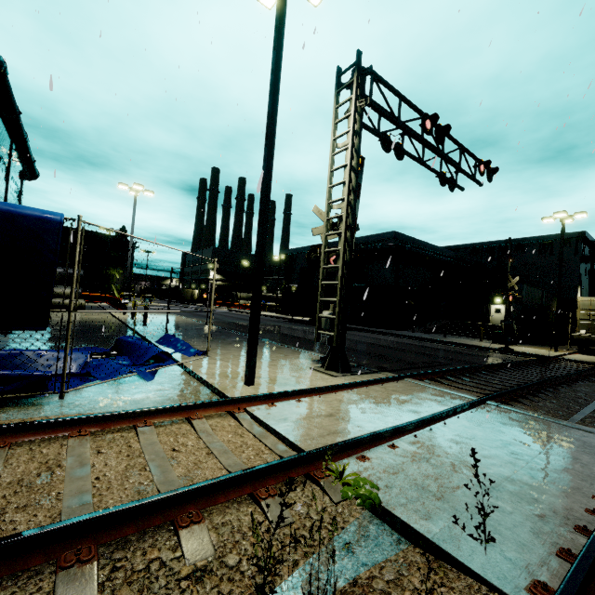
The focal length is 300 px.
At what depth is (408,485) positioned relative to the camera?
322 centimetres

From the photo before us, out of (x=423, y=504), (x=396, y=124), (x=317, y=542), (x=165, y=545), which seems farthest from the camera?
(x=396, y=124)

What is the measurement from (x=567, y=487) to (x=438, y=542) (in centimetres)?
222

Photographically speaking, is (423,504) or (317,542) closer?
(317,542)

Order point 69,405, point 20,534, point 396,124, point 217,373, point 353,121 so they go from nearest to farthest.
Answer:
1. point 20,534
2. point 69,405
3. point 217,373
4. point 353,121
5. point 396,124

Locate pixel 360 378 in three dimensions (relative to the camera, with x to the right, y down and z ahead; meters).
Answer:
(1.70, 2.20, 8.05)

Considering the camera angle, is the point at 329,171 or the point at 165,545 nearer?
the point at 165,545

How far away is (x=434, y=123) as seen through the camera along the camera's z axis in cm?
971

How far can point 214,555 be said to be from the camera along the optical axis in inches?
88.0

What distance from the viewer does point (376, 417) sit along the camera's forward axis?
520 centimetres

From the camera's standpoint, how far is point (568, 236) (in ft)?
143

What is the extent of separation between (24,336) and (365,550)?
13.8m

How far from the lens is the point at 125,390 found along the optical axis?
5961 mm

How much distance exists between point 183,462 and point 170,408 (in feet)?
3.87

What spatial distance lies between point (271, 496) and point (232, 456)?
962 mm

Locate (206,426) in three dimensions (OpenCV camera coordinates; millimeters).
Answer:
(-1334, 1895, 4379)

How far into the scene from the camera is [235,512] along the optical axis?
8.79ft

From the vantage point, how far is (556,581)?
217 cm

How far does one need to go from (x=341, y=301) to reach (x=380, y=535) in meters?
5.81

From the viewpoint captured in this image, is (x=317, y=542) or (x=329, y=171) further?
(x=329, y=171)

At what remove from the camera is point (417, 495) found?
307cm

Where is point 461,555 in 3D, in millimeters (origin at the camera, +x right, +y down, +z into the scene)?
(1287, 2024, 2334)

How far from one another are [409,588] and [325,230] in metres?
7.75
